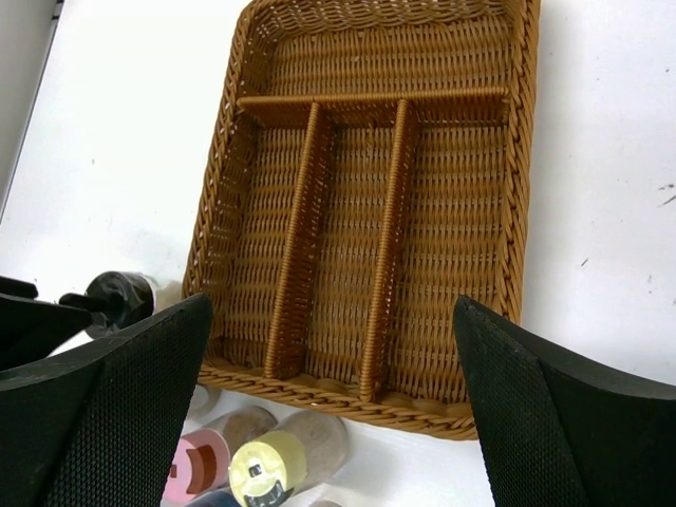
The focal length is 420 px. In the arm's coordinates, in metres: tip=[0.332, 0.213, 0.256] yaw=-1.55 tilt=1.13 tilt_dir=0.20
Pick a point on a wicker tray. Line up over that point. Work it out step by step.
Wicker tray: pixel (364, 201)
Where the gripper would land: (435, 329)
Offset right in the picture ≈ -0.062 m
Offset up in the picture ≈ 0.124 m
Picture right, in the arm's axes = (cos(yaw), sin(yaw)) = (cos(-1.55), sin(-1.55)) = (0.021, -1.000)
Picture up, in the arm's axes = (-sin(yaw), cos(yaw)) = (1.000, 0.021)
Move = offset right × picture right + offset up × picture up = -0.062 × (0.021, -1.000) + 0.124 × (1.000, 0.021) = (0.123, 0.065) m
Goal = tip + move = (0.332, 0.213) + (0.123, 0.065) = (0.455, 0.278) m
Distance to move = √(0.123² + 0.065²) = 0.139 m
Lined up to begin with (within 0.02 m)? 0.139 ≥ 0.02, so no
